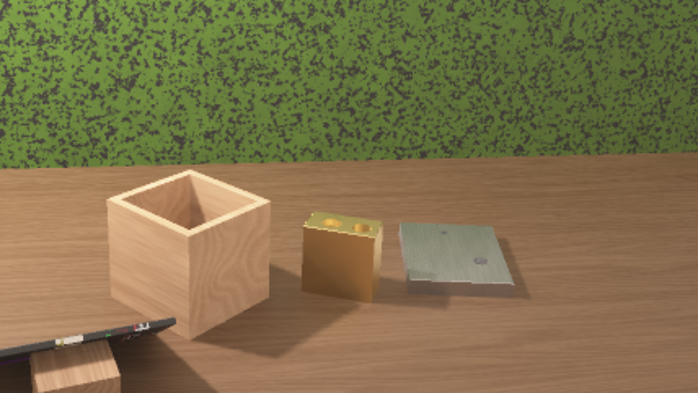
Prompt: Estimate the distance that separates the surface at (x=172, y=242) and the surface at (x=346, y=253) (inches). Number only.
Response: 6.0

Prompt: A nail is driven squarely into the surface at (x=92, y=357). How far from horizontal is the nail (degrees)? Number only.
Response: 90

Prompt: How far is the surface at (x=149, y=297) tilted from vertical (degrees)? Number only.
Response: 0

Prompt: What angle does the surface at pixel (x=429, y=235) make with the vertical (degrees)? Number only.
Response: 90

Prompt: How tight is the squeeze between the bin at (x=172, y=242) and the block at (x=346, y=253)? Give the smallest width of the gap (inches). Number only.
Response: 1.2

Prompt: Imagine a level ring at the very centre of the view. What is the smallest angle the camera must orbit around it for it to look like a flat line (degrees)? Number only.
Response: 24

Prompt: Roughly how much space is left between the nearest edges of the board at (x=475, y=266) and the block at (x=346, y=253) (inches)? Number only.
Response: 1.0

